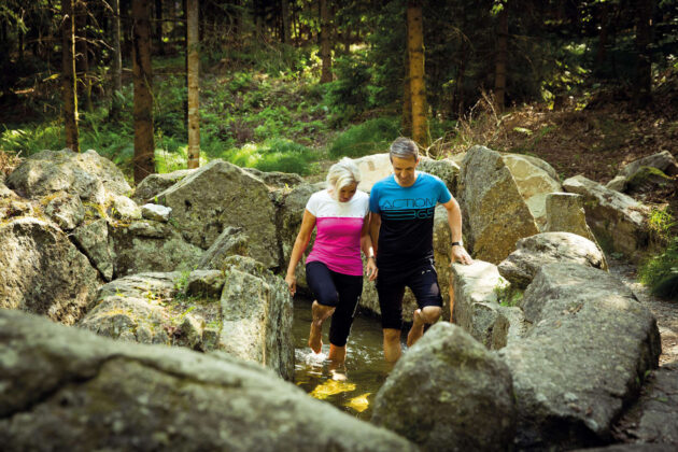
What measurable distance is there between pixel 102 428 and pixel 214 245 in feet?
17.1

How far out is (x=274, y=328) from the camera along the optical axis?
17.6ft

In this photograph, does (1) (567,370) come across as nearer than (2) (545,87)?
Yes

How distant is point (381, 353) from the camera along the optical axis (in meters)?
6.91

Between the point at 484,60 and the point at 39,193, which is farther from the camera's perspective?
the point at 484,60

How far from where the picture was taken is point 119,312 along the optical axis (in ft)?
14.6

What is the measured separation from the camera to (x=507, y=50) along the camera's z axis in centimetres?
1703

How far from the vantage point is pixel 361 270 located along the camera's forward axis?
5.40m

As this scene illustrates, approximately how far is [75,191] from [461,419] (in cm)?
728

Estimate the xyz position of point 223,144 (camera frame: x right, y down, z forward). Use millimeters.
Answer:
(-4474, -3142, 19938)

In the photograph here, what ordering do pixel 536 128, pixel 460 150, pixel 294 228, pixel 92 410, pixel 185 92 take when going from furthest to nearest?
pixel 185 92, pixel 536 128, pixel 460 150, pixel 294 228, pixel 92 410

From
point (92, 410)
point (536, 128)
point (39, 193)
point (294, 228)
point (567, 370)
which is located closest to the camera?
point (92, 410)

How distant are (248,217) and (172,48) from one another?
32.5 metres

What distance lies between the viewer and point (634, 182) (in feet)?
35.3

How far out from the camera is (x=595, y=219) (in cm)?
993

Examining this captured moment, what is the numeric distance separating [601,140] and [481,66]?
5048mm

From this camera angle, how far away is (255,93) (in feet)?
92.0

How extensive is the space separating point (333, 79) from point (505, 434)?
28890 mm

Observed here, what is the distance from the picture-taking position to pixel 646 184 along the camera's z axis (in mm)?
10656

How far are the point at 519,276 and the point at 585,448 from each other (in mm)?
2913

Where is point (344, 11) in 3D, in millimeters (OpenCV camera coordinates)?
(175, -6351, 15250)

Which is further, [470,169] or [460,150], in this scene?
[460,150]

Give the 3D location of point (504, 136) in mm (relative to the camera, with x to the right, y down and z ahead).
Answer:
(4864, -2646, 15180)
